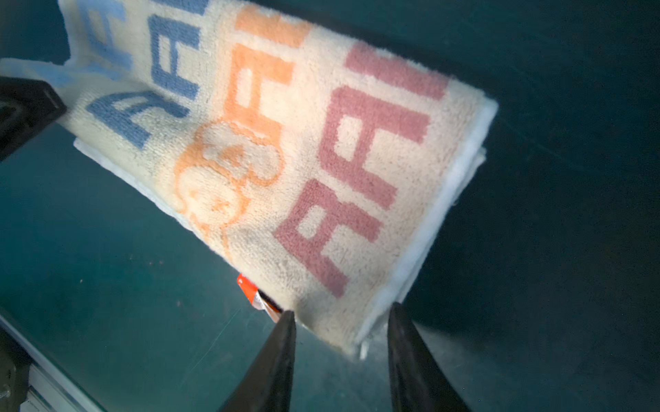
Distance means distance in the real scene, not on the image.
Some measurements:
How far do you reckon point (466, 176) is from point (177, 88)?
Roughly 6.1 inches.
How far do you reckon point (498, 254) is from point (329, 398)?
Roughly 4.6 inches.
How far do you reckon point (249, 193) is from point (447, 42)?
Roughly 4.5 inches.
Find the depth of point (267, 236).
Roughly 4.4 inches.
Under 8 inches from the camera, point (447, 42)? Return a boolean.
True
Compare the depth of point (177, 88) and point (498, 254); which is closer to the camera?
Point (498, 254).
